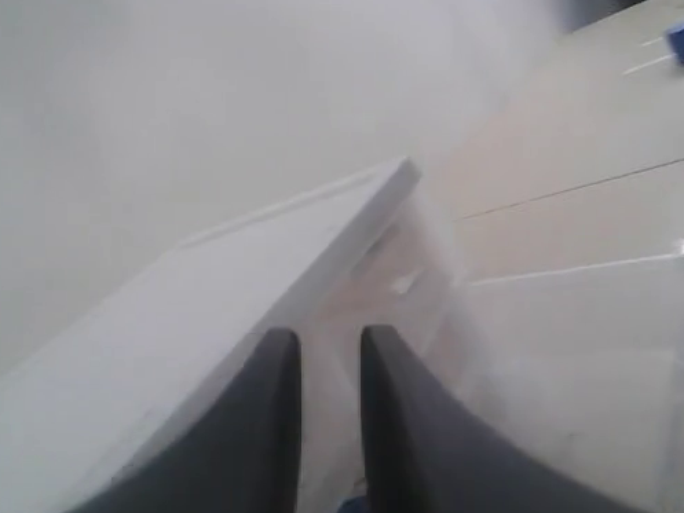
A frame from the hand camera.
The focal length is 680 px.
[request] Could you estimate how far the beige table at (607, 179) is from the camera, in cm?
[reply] 86.3 cm
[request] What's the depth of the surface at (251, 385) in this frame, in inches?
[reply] 3.6 in
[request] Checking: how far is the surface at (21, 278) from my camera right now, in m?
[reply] 0.575 m
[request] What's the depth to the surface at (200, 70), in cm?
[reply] 76.1 cm
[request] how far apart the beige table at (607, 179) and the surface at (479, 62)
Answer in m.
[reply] 0.571 m
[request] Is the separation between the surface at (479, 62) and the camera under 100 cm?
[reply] no
